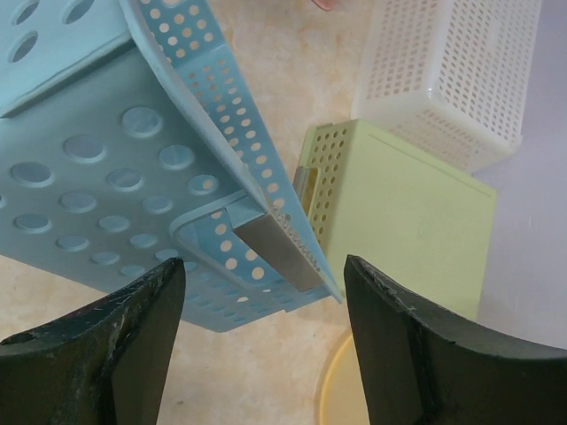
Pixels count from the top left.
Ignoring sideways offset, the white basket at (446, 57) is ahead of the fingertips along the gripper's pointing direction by 0.37 metres.
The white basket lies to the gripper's right.
